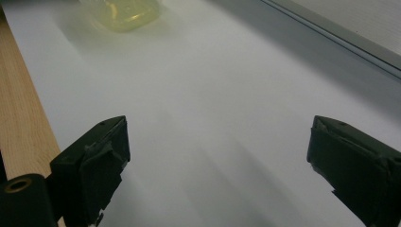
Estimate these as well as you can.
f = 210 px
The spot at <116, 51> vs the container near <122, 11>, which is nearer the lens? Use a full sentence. Comparing the spot at <116, 51> with the container near <122, 11>, the nearer to the camera is the spot at <116, 51>.
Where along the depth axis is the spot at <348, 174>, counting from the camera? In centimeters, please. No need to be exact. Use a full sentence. The spot at <348, 174> has a depth from the camera of 7 cm.
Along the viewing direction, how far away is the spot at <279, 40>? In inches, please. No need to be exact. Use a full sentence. Measured from the camera, the spot at <279, 40> is 8 in away.
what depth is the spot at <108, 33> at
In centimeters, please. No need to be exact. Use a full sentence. Relative to the camera, the spot at <108, 33> sits at a depth of 21 cm.
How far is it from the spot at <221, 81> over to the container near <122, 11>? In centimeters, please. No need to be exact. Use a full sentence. A string stretched from the spot at <221, 81> to the container near <122, 11> would measure 15 cm.
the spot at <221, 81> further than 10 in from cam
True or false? false
